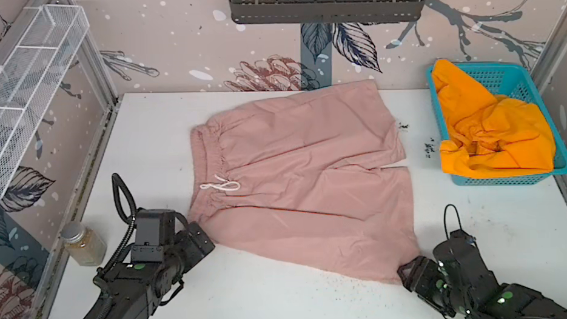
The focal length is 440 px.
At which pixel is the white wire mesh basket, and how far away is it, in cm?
(11, 95), 80.2 cm
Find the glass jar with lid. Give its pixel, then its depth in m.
(79, 241), 0.851 m
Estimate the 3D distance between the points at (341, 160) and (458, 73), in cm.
39.4
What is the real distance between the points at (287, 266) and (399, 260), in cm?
22.8
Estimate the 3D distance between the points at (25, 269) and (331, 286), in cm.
62.7
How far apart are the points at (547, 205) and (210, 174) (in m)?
0.783
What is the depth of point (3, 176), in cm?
68.9
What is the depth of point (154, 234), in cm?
68.3
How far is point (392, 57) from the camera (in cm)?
119.3
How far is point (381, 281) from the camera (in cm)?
88.7
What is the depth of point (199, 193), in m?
0.991
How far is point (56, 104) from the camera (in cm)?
80.6
